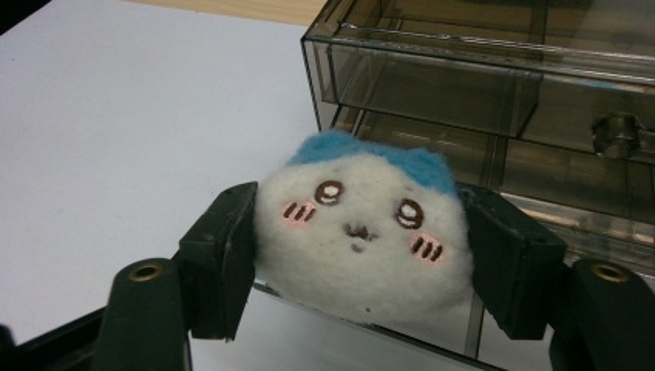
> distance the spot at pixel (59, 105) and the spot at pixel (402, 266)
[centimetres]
Approximately 33.6 cm
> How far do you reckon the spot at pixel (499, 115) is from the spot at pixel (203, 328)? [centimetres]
Approximately 11.2 cm
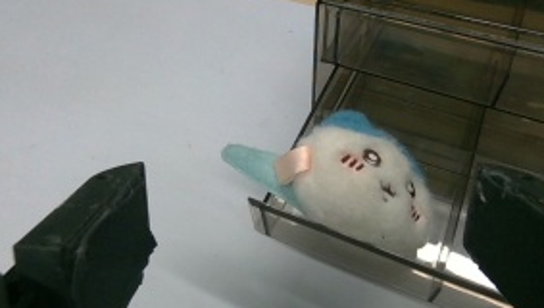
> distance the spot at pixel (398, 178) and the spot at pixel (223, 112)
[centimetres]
Approximately 15.4 cm
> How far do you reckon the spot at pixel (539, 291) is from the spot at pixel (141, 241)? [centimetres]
Approximately 7.6 cm
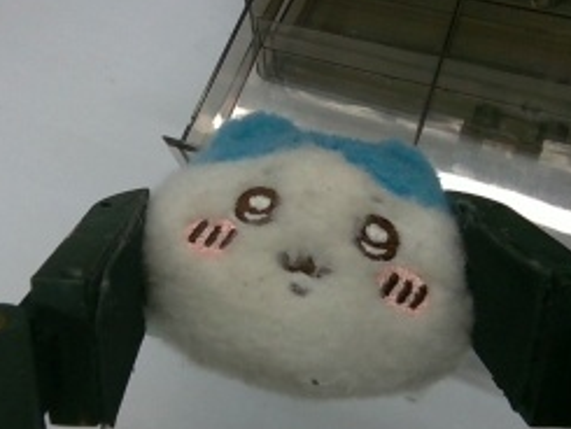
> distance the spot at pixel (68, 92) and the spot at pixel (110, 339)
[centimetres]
Approximately 22.4 cm
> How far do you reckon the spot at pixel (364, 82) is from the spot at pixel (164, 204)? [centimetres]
Approximately 17.1 cm
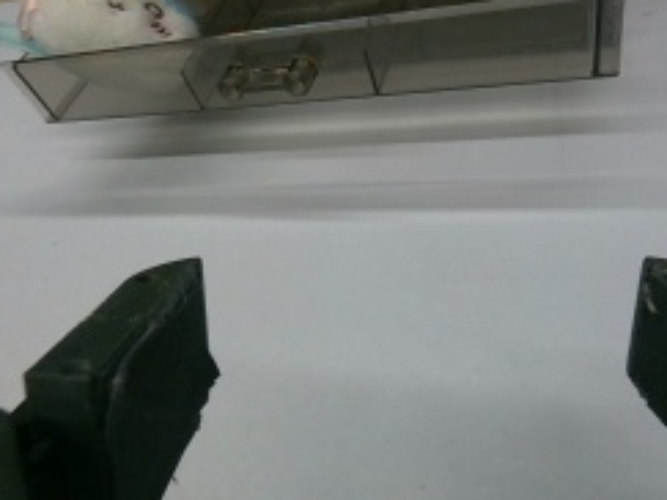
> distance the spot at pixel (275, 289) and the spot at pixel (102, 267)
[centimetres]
Approximately 7.8 cm
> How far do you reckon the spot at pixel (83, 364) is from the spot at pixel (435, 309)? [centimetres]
Approximately 12.8 cm
